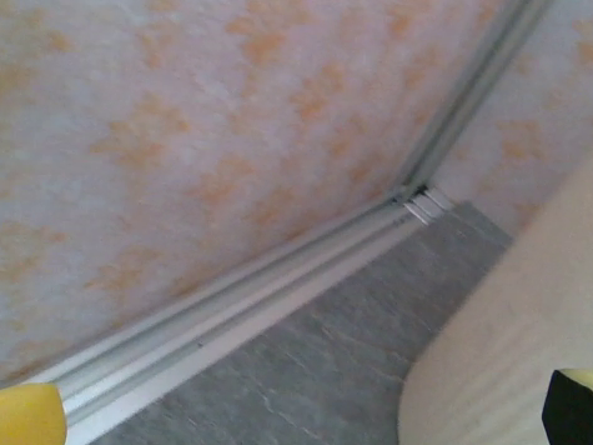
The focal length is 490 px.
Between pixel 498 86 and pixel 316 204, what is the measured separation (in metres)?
0.24

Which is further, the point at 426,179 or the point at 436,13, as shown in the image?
the point at 426,179

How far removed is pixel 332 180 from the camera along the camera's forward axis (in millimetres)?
497

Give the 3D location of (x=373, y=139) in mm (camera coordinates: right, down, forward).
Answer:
(78, -84, 494)

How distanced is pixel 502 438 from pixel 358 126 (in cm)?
27.8

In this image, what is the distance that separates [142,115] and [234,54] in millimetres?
60

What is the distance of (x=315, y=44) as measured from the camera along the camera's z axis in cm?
31.2

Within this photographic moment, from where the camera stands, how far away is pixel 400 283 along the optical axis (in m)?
0.47

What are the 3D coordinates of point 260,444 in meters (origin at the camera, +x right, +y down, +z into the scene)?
(-0.024, 0.150, 0.333)

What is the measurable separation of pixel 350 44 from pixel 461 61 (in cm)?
21.2

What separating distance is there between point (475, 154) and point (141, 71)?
1.483ft

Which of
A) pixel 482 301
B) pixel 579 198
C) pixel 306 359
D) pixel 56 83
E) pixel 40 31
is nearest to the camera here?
pixel 40 31

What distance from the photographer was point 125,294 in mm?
375

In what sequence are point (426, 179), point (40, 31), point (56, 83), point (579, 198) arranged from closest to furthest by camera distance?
point (40, 31)
point (56, 83)
point (579, 198)
point (426, 179)

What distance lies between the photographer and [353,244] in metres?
0.50

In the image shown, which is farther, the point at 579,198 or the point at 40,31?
the point at 579,198

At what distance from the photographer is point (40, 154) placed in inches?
8.98

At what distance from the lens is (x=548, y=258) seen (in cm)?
24.9

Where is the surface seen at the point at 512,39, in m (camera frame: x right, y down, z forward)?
(0.217, -0.184, 0.487)

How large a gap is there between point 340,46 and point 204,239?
0.18 m

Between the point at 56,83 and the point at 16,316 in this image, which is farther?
the point at 16,316

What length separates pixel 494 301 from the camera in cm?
28.7

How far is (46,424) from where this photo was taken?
9.0 centimetres
